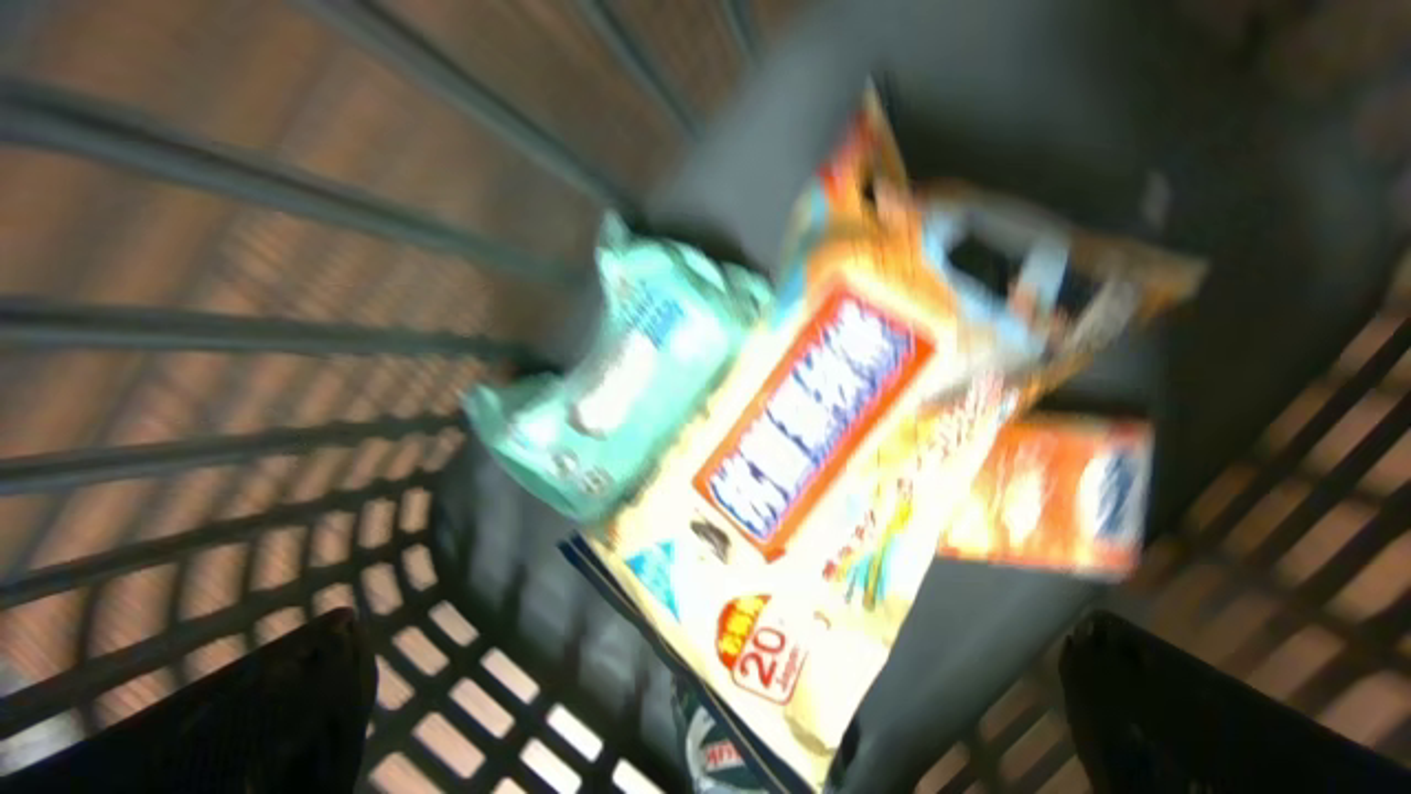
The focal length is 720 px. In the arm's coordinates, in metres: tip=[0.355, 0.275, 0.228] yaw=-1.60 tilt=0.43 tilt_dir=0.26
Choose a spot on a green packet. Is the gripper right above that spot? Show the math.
Green packet: at (576, 428)
Going straight down, the gripper lands at: (761, 484)
Offset right in the picture ≈ -0.071 m
Offset up in the picture ≈ 0.014 m
Picture right, in the arm's axes = (cos(yaw), sin(yaw)) = (cos(-1.60), sin(-1.60)) = (-0.029, -1.000)
Picture up, in the arm's axes = (-sin(yaw), cos(yaw)) = (1.000, -0.029)
Move = offset right * picture right + offset up * picture up = -0.071 * (-0.029, -1.000) + 0.014 * (1.000, -0.029) = (0.016, 0.071) m
Target = tip + move = (0.355, 0.275) + (0.016, 0.071) = (0.371, 0.346) m
Length of the move = sqrt(0.016^2 + 0.071^2) = 0.073 m
Lined up (within 0.02 m)? 0.073 >= 0.02, so no
